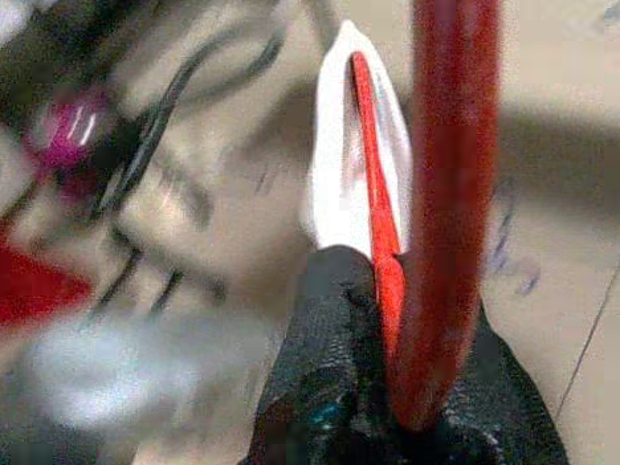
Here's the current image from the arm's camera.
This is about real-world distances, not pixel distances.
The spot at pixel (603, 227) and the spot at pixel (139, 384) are 844 mm apart.
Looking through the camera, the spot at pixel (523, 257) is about 959 mm away.
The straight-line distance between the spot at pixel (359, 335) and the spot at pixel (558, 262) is 971 mm.
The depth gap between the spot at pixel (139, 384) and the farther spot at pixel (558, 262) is 559 mm.
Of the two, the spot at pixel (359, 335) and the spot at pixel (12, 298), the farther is the spot at pixel (12, 298).
